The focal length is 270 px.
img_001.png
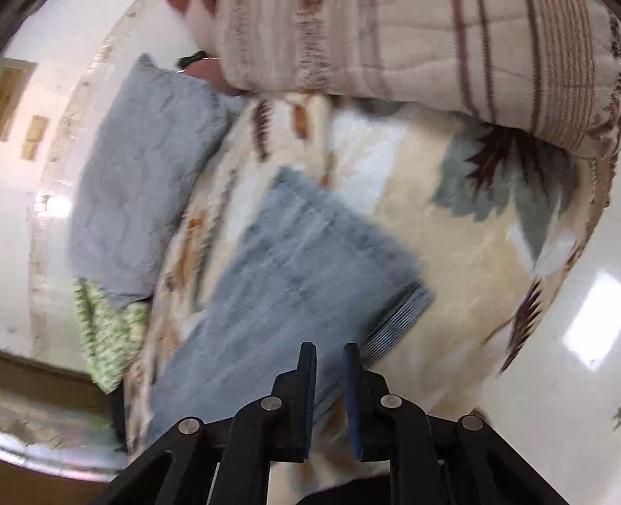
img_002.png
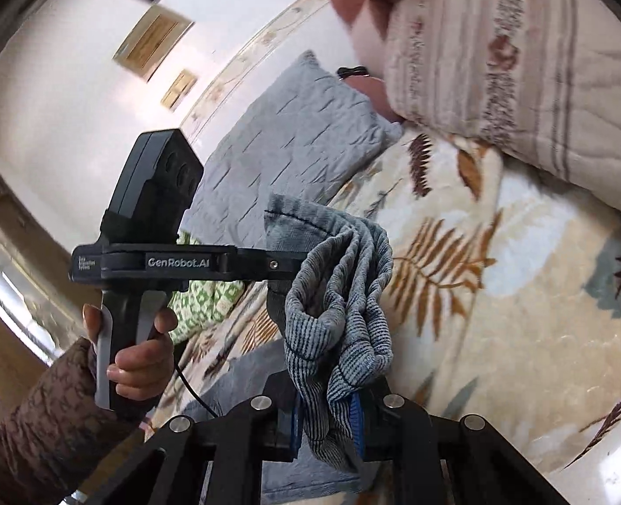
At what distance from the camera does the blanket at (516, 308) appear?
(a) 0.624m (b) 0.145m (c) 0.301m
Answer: b
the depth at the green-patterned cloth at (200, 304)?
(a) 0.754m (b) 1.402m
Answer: a
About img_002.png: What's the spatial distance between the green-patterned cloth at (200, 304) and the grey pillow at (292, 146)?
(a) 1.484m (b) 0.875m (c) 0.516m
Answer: c
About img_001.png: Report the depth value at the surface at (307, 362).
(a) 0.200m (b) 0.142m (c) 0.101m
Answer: c
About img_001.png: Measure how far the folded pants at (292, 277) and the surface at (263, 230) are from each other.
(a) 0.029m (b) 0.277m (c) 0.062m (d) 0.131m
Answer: c
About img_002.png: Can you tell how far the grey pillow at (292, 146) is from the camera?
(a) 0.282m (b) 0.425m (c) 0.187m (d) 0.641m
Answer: d
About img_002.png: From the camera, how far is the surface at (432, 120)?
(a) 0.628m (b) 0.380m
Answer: b
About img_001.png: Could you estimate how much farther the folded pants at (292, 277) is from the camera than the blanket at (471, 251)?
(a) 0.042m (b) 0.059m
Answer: b
